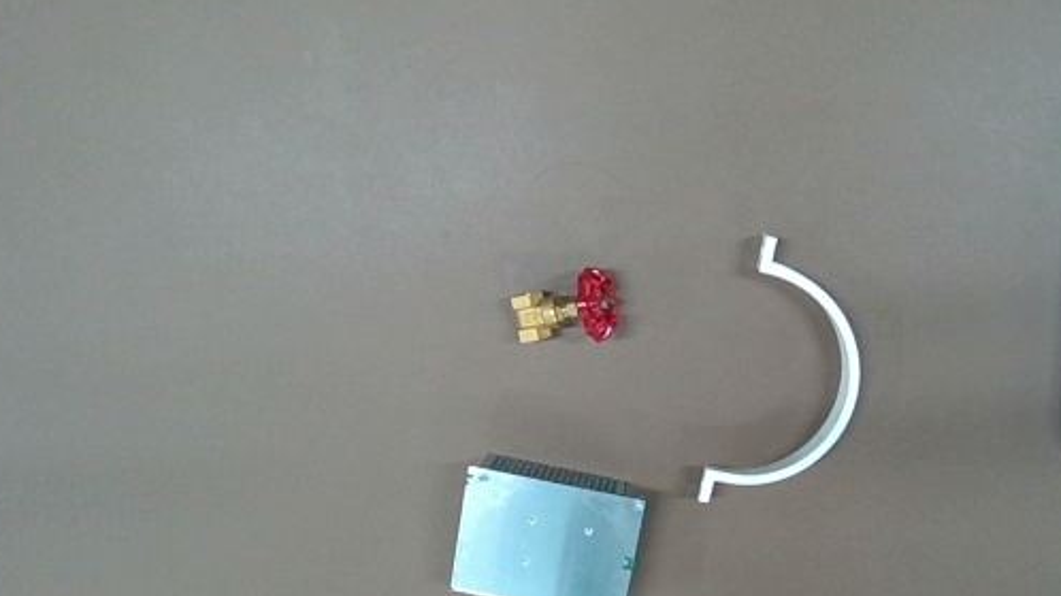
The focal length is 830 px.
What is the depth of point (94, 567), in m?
0.66
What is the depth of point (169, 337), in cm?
62.7
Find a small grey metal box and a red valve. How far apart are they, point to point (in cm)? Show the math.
Small grey metal box: at (546, 533), depth ≈ 60.2 cm
Red valve: at (599, 303), depth ≈ 56.7 cm
Difference across the image ≈ 17.0 cm
Depth difference = 60.2 - 56.7 = 3.5 cm
Straight-line distance = sqrt(difference across the image^2 + depth difference^2) = sqrt(17.0^2 + 3.5^2) = 17.4 cm
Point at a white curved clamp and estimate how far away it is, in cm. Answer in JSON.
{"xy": [851, 362], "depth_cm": 58.2}
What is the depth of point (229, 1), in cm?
58.2
